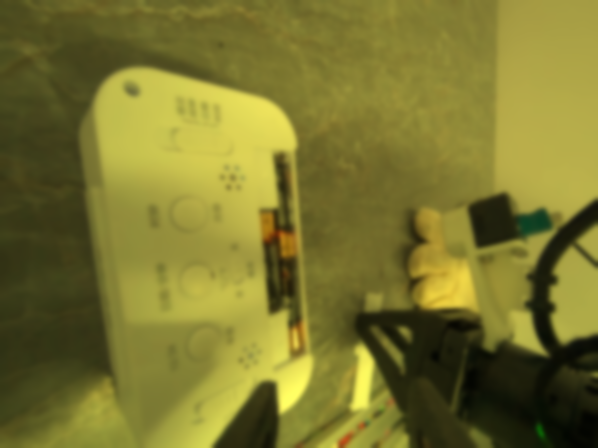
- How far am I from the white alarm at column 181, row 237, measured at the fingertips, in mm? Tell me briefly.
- It's 75 millimetres.
